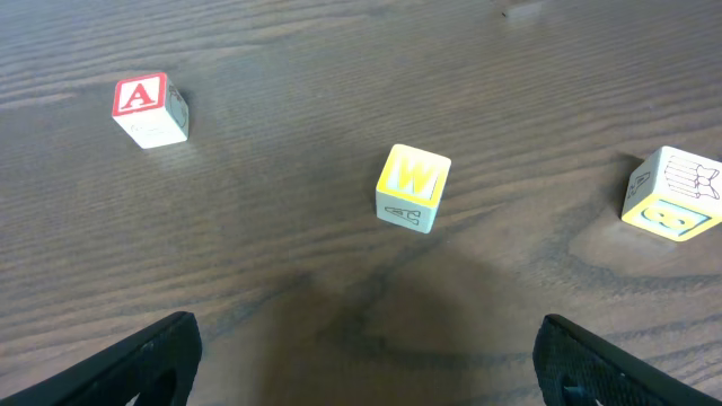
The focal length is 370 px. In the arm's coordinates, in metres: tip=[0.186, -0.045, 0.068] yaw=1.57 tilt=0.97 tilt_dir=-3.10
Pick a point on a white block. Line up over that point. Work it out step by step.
White block: pixel (672, 203)
Spot straight below the gripper: (370, 364)
Offset right in the picture ~ 0.140 m
Offset up in the picture ~ 0.065 m
Picture right, in the arm's axes = (cos(yaw), sin(yaw)) = (cos(1.57), sin(1.57)) = (0.001, 1.000)
Picture up, in the arm's axes = (-sin(yaw), cos(yaw)) = (-1.000, 0.001)
Move = offset right * picture right + offset up * picture up = 0.140 * (0.001, 1.000) + 0.065 * (-1.000, 0.001) = (-0.065, 0.140) m
Target = tip + move = (0.186, -0.045) + (-0.065, 0.140) = (0.121, 0.095) m
Length of the move = sqrt((-0.065)**2 + 0.140**2) = 0.154 m
Lined up already (within 0.02 m)? 0.154 >= 0.02, so no
